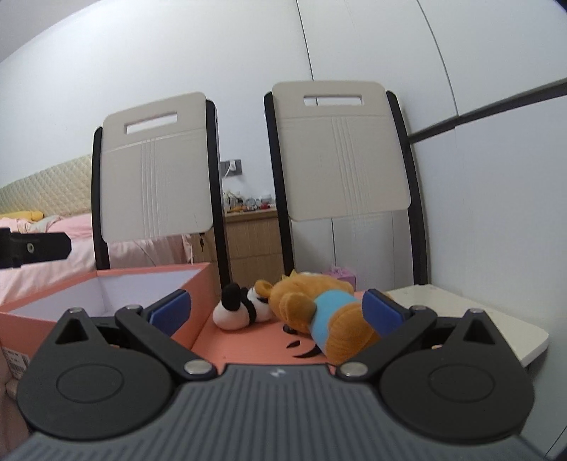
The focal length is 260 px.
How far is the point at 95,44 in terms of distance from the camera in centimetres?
129.0

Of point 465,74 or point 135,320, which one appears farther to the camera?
point 465,74

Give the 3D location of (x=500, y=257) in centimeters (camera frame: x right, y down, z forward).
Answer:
(37.8, 4.8, 32.3)

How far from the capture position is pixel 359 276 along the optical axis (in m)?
1.115

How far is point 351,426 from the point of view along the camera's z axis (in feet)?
0.120

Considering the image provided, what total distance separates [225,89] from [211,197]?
112.6 centimetres

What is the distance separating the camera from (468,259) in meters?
0.413

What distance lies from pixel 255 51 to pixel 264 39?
11.3 centimetres

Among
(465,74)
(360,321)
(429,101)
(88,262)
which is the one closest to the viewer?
(360,321)

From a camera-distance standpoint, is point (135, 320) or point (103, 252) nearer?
point (135, 320)

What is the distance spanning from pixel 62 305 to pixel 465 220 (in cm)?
80.5

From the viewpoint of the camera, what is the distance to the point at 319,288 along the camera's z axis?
1.033 feet

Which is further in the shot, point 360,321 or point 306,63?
point 306,63

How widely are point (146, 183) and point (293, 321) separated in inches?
18.40

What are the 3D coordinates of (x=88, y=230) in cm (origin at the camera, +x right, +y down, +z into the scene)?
(-78.5, 0.4, 91.1)

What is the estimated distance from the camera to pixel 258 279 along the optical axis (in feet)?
3.410

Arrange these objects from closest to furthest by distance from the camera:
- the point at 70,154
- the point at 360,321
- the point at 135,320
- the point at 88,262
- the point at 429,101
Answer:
the point at 135,320
the point at 360,321
the point at 429,101
the point at 88,262
the point at 70,154

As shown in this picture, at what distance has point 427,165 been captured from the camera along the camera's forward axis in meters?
0.523

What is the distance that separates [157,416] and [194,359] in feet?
0.077

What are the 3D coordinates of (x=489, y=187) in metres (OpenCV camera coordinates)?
(0.365, -0.072, 0.338)

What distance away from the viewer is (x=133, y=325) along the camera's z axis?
0.072 metres

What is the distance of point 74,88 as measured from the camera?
4.269ft

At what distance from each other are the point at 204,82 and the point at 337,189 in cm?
126.3
